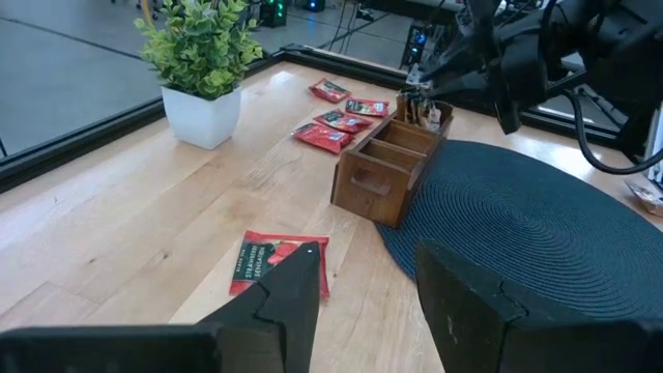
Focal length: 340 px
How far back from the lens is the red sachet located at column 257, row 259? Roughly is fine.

about 28 centimeters

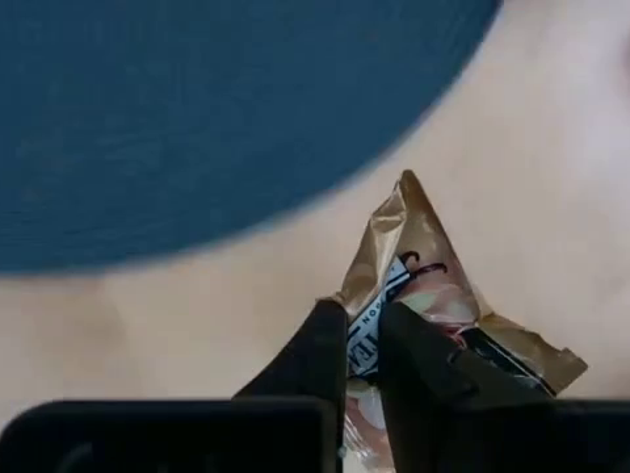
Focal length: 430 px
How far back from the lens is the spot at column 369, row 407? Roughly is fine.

about 10 centimeters

